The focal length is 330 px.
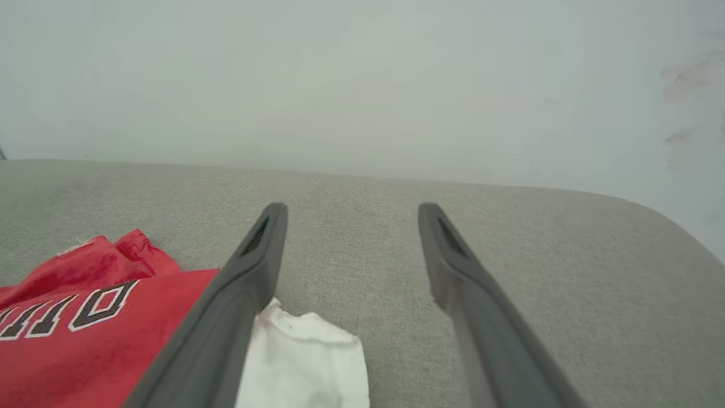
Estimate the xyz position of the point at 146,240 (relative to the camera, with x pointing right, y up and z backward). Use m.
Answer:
(-0.192, -0.032, -0.282)

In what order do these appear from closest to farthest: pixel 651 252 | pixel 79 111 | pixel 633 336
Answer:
pixel 633 336, pixel 651 252, pixel 79 111

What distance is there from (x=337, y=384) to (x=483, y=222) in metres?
0.23

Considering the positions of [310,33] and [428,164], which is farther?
[428,164]

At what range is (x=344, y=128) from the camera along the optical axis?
57.5 centimetres

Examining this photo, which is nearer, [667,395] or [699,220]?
[667,395]

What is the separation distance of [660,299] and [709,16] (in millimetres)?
424

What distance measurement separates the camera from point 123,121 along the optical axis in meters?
0.64

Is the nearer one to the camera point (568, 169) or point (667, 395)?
point (667, 395)

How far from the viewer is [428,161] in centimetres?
58.3

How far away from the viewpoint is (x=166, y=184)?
412mm

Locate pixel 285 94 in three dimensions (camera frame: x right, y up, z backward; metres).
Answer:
(-0.133, 0.190, -0.561)

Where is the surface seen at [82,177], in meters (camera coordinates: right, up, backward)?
(-0.396, 0.038, -0.438)

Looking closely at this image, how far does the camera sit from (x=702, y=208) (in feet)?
1.80

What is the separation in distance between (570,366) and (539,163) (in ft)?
1.37

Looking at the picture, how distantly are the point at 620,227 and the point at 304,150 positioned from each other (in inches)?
18.74

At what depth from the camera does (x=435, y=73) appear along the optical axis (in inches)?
20.03

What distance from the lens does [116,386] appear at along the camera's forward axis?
0.16 meters

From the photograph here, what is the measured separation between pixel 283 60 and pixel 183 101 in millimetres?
221

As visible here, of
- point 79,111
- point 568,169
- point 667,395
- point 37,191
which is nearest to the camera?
point 667,395

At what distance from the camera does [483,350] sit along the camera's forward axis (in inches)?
2.69

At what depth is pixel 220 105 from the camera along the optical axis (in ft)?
1.94

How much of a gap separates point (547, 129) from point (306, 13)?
16.46 inches
